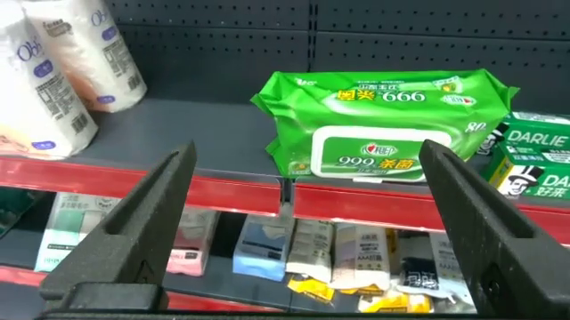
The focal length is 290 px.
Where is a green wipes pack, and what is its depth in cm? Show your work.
Position in the image: (386, 124)
Opposite edges: (276, 127), (498, 125)
Size in the image = √((498 − 276)² + (127 − 125)²) = 222 px
True size ≈ 18.9 cm
Depth = focal length × true size ÷ size in the image = 290 × 18.9 ÷ 222 = 24.7 cm
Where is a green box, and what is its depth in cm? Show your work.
Position in the image: (534, 160)
Opposite edges: (526, 196), (527, 147)
Size in the image = √((527 − 526)² + (196 − 147)²) = 49 px
True size ≈ 4.9 cm
Depth = focal length × true size ÷ size in the image = 290 × 4.9 ÷ 49 = 29.0 cm
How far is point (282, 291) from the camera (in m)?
0.649
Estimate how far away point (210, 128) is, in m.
0.388
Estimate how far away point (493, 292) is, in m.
0.081
